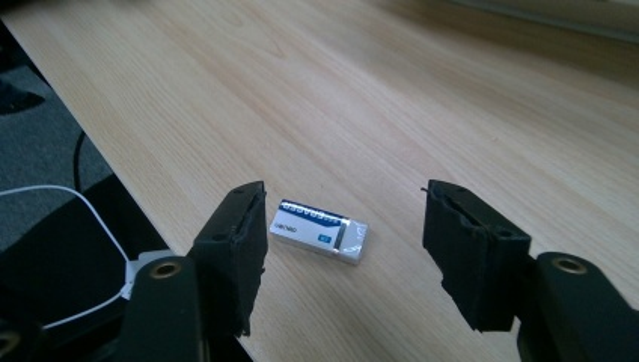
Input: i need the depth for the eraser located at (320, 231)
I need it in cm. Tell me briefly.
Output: About 15.0 centimeters from the camera.
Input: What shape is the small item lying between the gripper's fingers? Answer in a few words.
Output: A rectangular block
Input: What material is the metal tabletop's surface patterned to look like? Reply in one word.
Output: Wood
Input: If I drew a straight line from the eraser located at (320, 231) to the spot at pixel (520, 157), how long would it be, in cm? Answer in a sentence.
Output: I'd say 11.0 centimeters.
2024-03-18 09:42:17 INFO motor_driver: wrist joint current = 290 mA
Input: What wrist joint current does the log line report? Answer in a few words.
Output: 290 mA
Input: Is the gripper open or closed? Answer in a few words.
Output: It is open.
